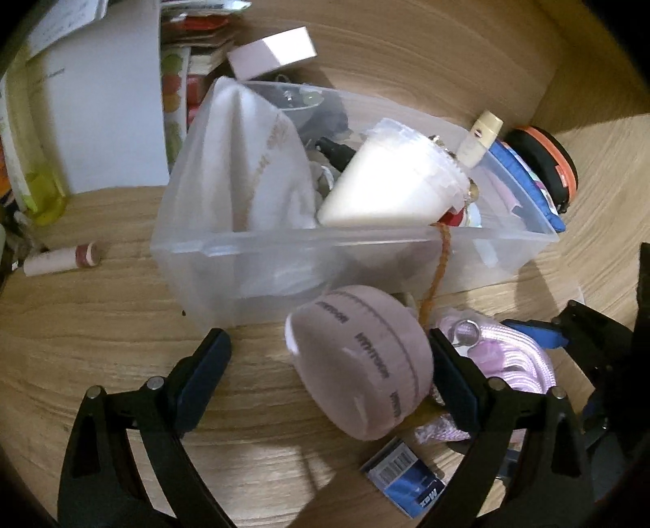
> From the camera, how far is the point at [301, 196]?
about 124 mm
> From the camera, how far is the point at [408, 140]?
about 96 mm
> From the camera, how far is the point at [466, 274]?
about 141 mm
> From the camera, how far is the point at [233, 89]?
about 99 mm
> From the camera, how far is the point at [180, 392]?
about 64 mm
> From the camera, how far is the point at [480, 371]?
about 72 mm
